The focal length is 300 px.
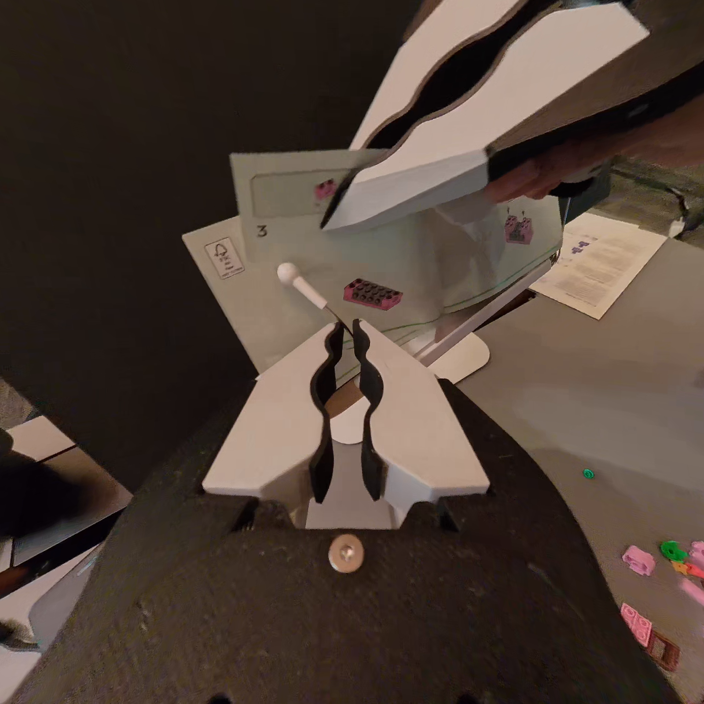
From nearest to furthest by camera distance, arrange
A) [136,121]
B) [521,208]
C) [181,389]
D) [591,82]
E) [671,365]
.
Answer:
[591,82] → [136,121] → [181,389] → [521,208] → [671,365]

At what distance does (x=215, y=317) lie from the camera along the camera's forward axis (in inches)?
5.07

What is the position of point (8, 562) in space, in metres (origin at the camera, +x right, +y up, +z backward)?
(-0.291, -0.178, -0.250)

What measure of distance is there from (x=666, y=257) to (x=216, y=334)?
670mm

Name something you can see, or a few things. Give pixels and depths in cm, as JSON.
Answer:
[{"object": "instruction booklet", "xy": [400, 266], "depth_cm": 16.3}, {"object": "green stud", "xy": [588, 473], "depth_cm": 27.0}, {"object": "white stand", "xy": [465, 354], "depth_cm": 36.4}, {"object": "printed sheet", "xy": [602, 266], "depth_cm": 45.9}]

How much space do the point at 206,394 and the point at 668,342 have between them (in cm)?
51.2

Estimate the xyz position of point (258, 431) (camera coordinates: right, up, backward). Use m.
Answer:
(-0.024, -0.021, -0.077)

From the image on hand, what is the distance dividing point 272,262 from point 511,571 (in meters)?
0.125

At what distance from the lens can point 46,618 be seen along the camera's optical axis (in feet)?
0.686

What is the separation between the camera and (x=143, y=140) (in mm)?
101

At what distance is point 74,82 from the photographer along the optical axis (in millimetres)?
89

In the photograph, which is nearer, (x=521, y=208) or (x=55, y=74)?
(x=55, y=74)

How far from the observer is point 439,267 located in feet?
0.612

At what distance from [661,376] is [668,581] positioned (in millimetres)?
215

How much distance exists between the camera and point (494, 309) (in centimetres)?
22.3

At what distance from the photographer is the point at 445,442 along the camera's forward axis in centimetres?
7.5

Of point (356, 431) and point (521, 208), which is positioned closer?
point (521, 208)

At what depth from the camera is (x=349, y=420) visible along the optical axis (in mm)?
315
